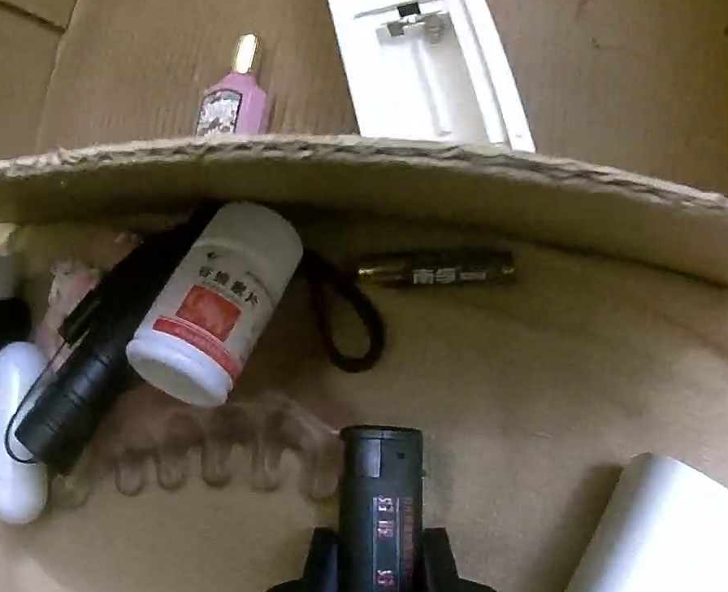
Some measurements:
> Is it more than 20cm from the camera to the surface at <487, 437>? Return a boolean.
false
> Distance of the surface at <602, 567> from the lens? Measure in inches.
roughly 3.2in
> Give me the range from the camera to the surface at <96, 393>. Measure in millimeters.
roughly 106mm
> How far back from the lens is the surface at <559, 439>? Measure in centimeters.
roughly 10.6cm
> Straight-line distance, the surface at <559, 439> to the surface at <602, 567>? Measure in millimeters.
roughly 32mm
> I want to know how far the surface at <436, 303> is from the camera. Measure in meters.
roughly 0.124m
